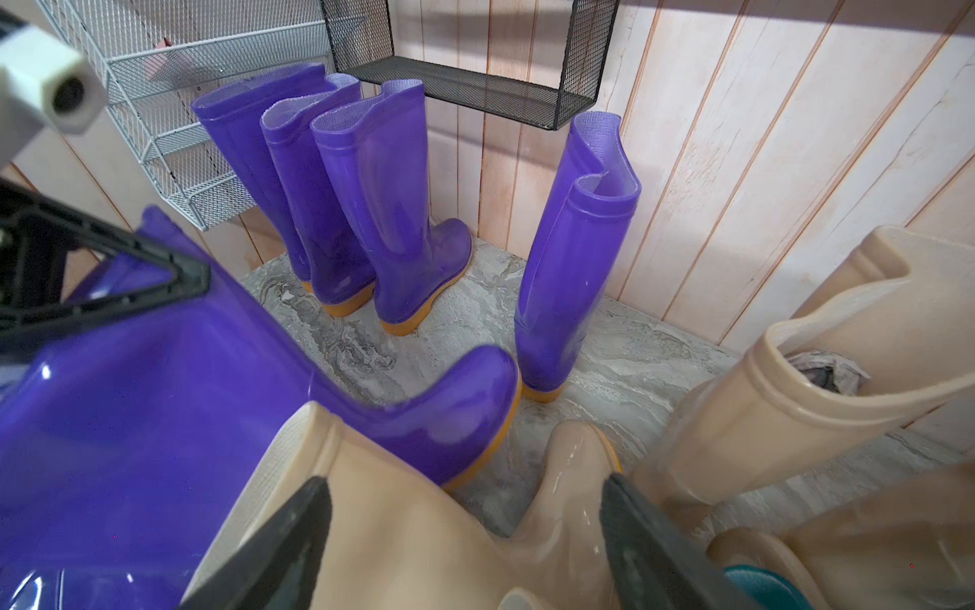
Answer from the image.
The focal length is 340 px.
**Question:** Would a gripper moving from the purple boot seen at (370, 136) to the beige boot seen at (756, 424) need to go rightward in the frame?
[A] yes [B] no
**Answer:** [A]

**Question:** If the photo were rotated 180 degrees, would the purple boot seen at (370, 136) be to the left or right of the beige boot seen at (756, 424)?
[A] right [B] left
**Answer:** [A]

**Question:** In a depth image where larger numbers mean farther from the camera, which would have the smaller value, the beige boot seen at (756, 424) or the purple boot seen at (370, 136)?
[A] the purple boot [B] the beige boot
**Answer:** [B]

